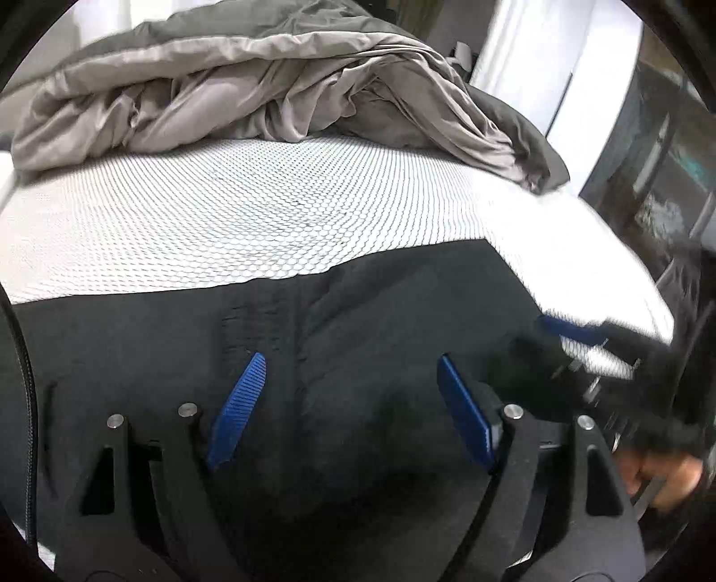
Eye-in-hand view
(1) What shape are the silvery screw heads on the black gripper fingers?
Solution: Round
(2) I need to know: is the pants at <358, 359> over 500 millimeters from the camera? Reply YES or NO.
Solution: NO.
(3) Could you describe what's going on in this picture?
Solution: A dark garment is spread out on a white textured surface that looks like a bed, with a grey and taupe cover bunched up behind it. Black gripper fingers with blue pads reach in from the bottom edge. On the right, a blurry second gripper and part of someone's hand can be seen.
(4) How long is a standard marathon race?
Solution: A standard marathon is about 42.2 kilometres long.
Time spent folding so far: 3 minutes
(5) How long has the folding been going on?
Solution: The folding has been going on for 3 minutes.
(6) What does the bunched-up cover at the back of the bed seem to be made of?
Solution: Soft fabric
